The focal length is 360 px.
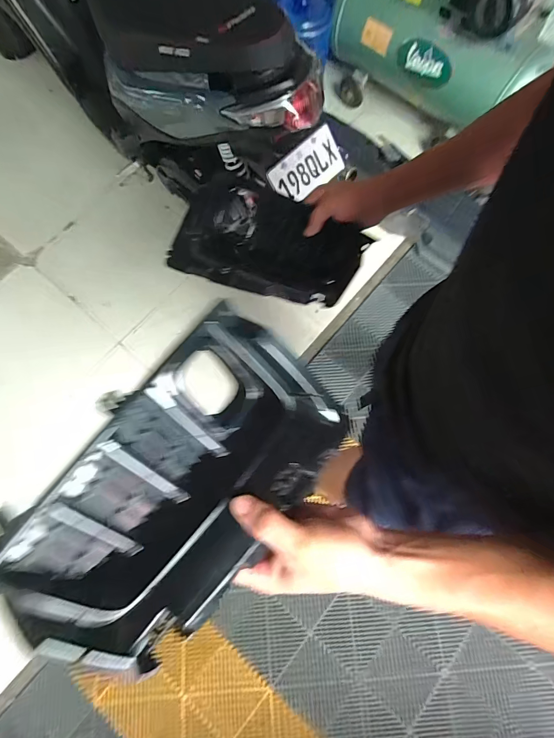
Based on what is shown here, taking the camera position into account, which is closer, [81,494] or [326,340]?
[81,494]

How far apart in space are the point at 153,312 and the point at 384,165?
1157 millimetres

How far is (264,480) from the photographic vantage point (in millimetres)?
305

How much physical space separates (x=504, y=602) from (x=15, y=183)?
228.9 cm

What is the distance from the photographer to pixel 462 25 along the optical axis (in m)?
1.282

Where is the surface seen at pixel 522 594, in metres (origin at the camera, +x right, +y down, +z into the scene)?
(0.196, 0.180, 0.291)

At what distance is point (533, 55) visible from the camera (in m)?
1.323

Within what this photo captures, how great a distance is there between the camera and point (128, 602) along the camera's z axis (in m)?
0.253

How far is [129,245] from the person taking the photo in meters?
1.608

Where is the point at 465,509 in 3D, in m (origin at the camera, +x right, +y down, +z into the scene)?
(0.247, 0.183, 0.475)

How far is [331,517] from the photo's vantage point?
1.021ft

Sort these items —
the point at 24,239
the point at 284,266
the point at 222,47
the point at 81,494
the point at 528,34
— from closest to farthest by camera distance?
1. the point at 81,494
2. the point at 284,266
3. the point at 222,47
4. the point at 528,34
5. the point at 24,239

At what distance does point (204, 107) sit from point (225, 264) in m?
0.546

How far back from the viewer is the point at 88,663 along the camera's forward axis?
225 mm

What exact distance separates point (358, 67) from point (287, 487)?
2.050 meters

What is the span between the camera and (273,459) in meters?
0.316

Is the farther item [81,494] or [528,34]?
[528,34]

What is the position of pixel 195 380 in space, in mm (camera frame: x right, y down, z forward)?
(-80, 11, 360)

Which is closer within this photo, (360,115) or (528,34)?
(528,34)

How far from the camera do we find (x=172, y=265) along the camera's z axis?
0.523m

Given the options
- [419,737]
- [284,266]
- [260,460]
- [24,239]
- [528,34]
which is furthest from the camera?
[24,239]

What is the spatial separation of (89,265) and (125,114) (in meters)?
0.665

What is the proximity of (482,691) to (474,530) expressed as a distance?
113.1 centimetres
